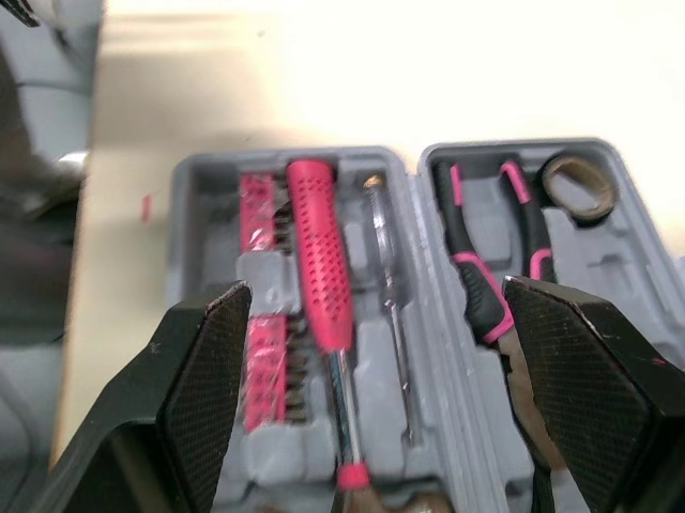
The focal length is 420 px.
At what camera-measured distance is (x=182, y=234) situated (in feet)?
0.660

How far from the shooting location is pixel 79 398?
18.4 cm

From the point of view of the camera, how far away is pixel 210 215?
0.705ft

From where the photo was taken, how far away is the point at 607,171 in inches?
9.09

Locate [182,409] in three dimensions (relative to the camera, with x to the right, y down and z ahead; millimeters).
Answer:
(-23, 22, 60)

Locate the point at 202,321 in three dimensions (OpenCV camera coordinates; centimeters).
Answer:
(-2.4, 1.1, 7.1)

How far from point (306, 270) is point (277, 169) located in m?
0.061

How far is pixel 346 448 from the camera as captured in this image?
0.166m

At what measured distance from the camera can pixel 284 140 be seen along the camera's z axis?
0.805 feet

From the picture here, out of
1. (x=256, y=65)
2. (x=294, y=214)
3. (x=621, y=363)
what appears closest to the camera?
(x=621, y=363)

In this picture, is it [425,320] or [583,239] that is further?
[583,239]

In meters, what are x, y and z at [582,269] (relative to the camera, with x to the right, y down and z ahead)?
(0.123, 0.006, 0.212)

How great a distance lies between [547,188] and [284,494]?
199mm

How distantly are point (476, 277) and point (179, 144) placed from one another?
0.593 feet

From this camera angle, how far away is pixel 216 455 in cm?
7.4

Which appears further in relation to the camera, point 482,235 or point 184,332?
point 482,235

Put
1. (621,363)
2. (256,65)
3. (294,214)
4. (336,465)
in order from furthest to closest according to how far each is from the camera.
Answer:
(256,65) > (294,214) > (336,465) > (621,363)

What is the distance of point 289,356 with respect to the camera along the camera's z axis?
0.600 feet

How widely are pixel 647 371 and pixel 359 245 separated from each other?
0.154m

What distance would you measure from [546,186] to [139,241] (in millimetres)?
219

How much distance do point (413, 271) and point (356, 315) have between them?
34mm

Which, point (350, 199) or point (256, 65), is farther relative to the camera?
point (256, 65)

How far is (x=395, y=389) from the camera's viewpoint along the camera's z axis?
17.7 centimetres
